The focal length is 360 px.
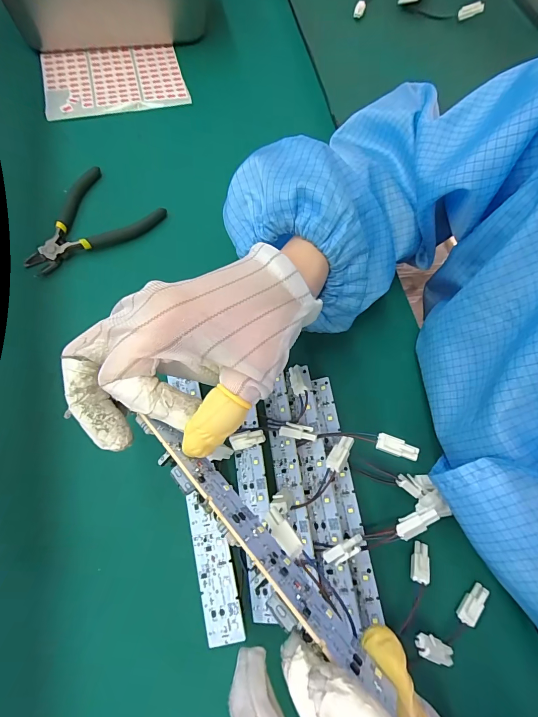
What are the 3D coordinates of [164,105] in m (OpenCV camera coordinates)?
(-0.116, -0.283, 0.397)

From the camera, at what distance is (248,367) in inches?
6.20

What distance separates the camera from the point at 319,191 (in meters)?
0.194

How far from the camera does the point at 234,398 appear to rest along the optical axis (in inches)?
6.12

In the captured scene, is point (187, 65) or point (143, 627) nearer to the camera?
point (143, 627)

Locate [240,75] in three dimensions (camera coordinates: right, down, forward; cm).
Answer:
(-3.5, -34.9, 43.8)

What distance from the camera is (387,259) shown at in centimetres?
26.3

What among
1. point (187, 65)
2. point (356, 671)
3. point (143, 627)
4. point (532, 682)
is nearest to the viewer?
point (356, 671)

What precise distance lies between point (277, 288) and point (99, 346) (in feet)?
0.290

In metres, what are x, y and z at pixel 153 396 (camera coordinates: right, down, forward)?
(-0.051, 0.017, 0.157)

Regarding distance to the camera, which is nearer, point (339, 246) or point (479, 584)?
point (339, 246)

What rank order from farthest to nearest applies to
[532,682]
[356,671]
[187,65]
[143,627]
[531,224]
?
[187,65]
[143,627]
[532,682]
[531,224]
[356,671]

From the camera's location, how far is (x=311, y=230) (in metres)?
0.202

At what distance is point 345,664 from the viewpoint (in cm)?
12.0

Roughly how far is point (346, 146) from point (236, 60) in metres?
0.261

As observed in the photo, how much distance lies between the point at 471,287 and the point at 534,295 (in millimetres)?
35

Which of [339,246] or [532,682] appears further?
[532,682]

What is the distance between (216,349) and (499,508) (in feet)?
0.580

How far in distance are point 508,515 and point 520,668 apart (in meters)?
0.125

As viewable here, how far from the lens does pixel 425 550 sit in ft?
0.792

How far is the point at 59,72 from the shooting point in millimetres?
407

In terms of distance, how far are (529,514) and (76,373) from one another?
23.8 cm

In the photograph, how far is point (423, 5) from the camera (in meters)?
0.452
